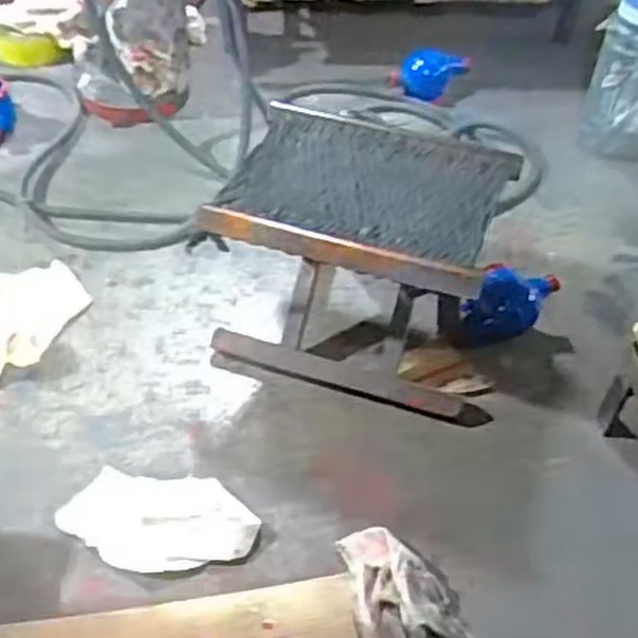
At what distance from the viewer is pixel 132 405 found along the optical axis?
1028 mm

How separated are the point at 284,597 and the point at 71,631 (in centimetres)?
21.9

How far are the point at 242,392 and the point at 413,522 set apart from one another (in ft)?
0.920

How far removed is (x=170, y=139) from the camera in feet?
4.673

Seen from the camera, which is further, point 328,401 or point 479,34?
point 479,34

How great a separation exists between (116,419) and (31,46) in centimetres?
89.7

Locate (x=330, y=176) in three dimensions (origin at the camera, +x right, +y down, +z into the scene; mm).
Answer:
(14, -177, 1012)

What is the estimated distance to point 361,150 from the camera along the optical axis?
3.424ft

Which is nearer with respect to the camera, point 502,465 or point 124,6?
point 502,465

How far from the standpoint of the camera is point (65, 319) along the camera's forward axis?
1124mm

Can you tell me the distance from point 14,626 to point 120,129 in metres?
0.913

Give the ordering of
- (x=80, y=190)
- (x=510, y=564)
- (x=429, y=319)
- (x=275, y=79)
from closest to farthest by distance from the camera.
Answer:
(x=510, y=564) → (x=429, y=319) → (x=80, y=190) → (x=275, y=79)

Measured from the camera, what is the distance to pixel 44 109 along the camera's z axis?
1.475m

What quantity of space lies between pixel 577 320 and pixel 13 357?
2.607 ft

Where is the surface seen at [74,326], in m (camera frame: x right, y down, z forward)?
(-0.340, 0.010, 1.117)

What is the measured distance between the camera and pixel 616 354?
1131 millimetres

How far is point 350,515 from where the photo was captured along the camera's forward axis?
36.17 inches

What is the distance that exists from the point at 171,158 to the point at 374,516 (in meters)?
0.758

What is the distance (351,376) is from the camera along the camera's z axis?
3.417 ft

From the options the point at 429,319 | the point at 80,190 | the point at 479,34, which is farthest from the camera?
the point at 479,34

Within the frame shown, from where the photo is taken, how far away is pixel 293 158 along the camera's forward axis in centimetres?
103.3

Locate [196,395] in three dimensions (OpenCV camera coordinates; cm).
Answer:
(-15.9, 9.9, 104.5)
